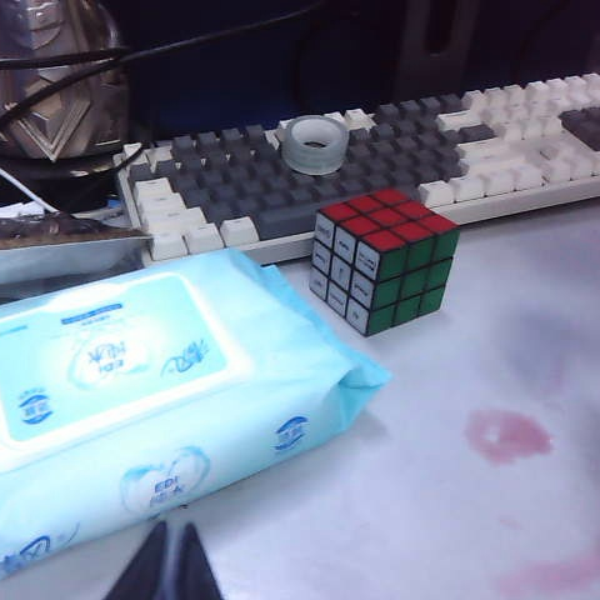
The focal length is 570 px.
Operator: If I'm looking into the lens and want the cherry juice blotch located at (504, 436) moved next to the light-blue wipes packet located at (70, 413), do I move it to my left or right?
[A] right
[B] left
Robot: A
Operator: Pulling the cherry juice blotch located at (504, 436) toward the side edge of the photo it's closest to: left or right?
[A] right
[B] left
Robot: A
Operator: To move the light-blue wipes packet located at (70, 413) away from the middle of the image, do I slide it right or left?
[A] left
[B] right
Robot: A
